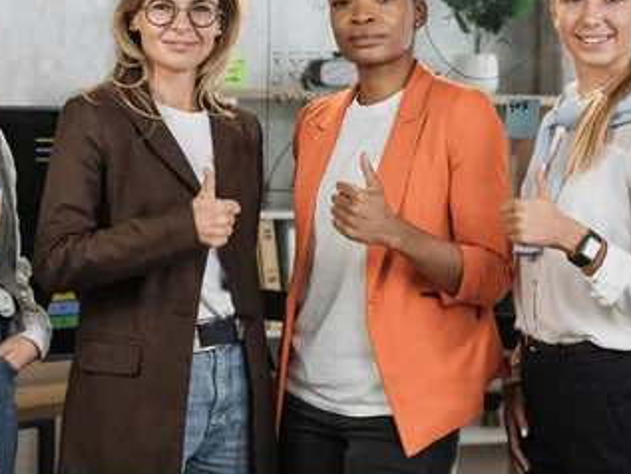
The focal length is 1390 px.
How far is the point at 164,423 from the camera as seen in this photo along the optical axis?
229 centimetres

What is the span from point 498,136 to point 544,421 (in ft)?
1.63

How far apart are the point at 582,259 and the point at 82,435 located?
0.88m

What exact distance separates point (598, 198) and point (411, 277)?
344 mm

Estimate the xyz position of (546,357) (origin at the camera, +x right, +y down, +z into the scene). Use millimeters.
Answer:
(394, 206, 2403)

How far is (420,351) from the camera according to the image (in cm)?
235

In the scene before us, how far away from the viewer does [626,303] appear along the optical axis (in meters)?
2.29

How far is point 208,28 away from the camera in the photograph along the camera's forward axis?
2392mm

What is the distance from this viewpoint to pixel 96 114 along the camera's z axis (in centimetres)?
233

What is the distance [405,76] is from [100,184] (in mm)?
582

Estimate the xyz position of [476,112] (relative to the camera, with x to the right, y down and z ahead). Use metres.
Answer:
(0.28, -0.22, 2.43)

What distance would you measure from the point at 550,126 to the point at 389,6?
0.39 meters

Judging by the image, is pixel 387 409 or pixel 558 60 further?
pixel 558 60

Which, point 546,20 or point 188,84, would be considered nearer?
point 188,84

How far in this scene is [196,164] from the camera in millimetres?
2415

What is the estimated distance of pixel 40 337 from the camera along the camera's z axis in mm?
2443

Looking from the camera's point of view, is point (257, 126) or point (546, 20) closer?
point (257, 126)

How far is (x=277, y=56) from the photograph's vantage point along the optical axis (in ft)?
13.2

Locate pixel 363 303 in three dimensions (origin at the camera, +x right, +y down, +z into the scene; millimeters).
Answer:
(82, 114, 2393)

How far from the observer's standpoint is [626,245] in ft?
7.76

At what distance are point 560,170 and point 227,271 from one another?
2.04 feet
